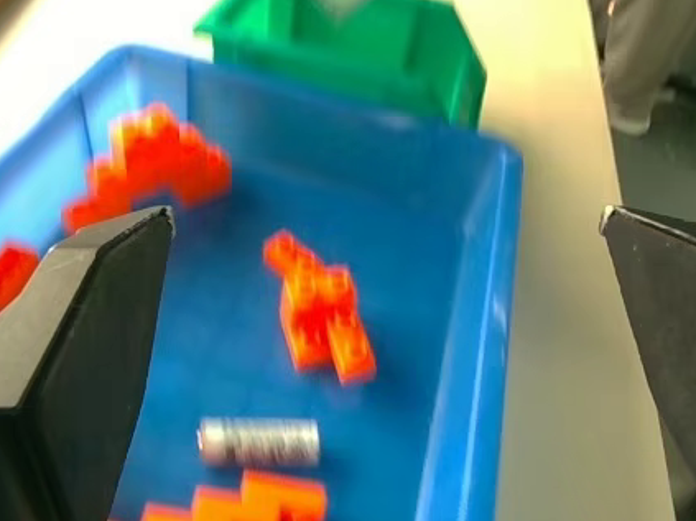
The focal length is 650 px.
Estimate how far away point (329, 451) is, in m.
0.246
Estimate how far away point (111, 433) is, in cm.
7.5
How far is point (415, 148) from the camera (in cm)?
32.6
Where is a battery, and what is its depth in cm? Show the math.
Position in the image: (257, 439)
Endpoints: (198, 443), (320, 443)
Apparent size = 320 - 198 = 122 px
True size ≈ 4.4 cm
Depth = focal length * true size / apparent size = 650 * 4.4 / 122 = 23.4 cm
